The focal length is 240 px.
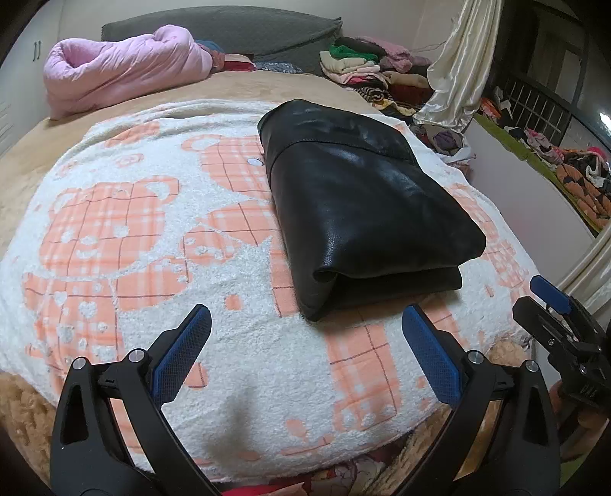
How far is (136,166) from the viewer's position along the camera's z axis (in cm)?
29.9

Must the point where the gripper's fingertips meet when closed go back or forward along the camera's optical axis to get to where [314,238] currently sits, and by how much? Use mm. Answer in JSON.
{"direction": "forward", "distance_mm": 27}

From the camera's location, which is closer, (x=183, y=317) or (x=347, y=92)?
(x=183, y=317)

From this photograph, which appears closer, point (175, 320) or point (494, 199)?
point (175, 320)

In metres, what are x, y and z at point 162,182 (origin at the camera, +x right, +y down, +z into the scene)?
(-0.204, -0.087, 0.282)

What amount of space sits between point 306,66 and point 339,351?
6.920 feet

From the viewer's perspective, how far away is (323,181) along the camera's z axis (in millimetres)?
188

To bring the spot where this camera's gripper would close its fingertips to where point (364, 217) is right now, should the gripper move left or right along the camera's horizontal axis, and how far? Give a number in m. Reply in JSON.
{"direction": "right", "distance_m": 0.043}

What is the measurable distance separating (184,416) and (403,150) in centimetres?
35.3

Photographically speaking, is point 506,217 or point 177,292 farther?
point 506,217

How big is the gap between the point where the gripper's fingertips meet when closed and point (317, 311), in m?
0.054

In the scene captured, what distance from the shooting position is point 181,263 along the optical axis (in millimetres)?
200

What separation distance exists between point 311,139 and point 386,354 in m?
0.223

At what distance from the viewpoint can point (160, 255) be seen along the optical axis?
0.654ft

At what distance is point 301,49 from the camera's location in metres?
1.463

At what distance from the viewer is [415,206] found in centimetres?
18.9

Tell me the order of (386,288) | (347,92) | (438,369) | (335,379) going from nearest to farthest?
(438,369) < (335,379) < (386,288) < (347,92)

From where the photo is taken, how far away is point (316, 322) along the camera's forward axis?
19.2 cm

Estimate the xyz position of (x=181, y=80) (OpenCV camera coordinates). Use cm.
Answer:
(-57.9, -76.0, 78.3)

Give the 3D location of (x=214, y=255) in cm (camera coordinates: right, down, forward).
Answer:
(-8.8, 1.1, 21.4)

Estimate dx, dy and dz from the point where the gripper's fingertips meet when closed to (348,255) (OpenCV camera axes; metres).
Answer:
(0.027, -0.027, 0.018)

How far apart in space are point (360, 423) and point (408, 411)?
0.047 metres

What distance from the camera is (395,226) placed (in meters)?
0.169

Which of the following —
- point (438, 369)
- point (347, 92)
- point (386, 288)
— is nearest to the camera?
point (438, 369)

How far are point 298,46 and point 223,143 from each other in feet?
5.864

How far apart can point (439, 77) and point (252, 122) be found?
184.3 centimetres

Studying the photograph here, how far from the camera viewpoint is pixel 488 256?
326 mm
